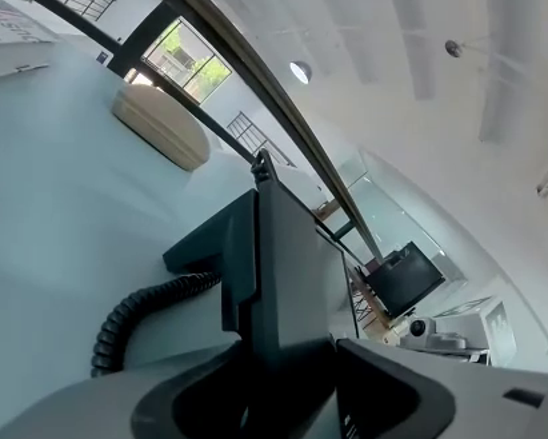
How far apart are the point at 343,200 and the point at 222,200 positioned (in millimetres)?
897

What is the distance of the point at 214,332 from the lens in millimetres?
134

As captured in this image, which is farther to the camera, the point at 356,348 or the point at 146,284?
the point at 146,284

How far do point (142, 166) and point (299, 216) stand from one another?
0.651 ft

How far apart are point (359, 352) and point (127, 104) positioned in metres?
0.35

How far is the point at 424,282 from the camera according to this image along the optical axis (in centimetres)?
112.6

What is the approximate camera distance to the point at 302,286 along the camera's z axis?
103mm

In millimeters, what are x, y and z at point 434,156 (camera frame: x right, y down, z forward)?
(2613, -1118, 2744)

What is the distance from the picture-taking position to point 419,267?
1.20m

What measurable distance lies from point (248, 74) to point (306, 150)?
0.36 metres

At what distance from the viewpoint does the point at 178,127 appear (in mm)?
257

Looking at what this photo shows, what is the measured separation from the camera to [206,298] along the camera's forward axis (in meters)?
0.15

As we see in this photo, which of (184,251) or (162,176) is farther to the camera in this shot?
(162,176)

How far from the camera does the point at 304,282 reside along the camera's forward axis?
10.5 cm

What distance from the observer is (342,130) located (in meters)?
4.42

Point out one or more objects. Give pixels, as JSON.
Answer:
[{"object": "coiled cord", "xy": [150, 310]}]

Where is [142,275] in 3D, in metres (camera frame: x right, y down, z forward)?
(-0.090, 0.036, 0.121)
